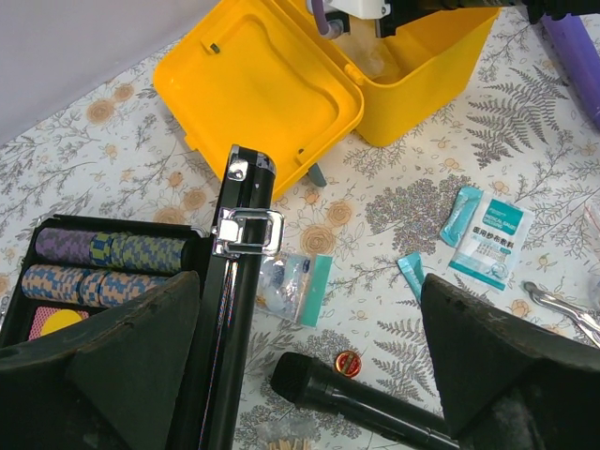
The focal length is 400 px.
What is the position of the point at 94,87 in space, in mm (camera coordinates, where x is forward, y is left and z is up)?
(576, 290, 194)

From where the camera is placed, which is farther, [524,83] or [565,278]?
[524,83]

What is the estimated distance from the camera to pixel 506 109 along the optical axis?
0.474 meters

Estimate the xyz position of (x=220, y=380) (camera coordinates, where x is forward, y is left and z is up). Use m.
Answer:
(0.209, 0.041, -0.081)

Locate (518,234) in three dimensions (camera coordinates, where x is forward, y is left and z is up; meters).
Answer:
(0.422, -0.235, -0.011)

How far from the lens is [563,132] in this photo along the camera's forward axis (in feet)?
1.489

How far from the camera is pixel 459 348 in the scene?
0.349 feet

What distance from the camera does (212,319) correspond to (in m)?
0.213

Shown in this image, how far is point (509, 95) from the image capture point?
1.572 ft

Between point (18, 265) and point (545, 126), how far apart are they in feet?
2.147

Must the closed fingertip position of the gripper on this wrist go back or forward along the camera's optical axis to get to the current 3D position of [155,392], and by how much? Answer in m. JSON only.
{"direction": "back", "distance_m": 0.039}

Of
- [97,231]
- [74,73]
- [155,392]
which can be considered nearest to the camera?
[155,392]

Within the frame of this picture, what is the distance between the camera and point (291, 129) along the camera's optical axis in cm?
41.2

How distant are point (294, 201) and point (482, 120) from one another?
0.244m

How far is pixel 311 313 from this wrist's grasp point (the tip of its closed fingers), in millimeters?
280

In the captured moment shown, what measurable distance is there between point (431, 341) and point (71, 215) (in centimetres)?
46.3

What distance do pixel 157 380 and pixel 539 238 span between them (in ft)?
1.408

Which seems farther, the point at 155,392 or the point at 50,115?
the point at 50,115

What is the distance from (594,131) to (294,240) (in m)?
0.366

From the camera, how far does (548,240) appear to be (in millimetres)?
419

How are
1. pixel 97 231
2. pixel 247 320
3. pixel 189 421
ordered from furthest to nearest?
1. pixel 97 231
2. pixel 247 320
3. pixel 189 421

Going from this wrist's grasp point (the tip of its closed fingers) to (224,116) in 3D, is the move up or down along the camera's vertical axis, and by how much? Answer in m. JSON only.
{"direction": "up", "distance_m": 0.139}

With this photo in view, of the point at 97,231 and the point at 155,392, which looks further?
the point at 97,231

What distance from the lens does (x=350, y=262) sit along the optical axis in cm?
44.3

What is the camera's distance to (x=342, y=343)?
1.364 ft

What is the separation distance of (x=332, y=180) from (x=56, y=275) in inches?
12.61

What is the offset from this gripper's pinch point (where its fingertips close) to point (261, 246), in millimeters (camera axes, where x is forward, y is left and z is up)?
(69, 23, 9)
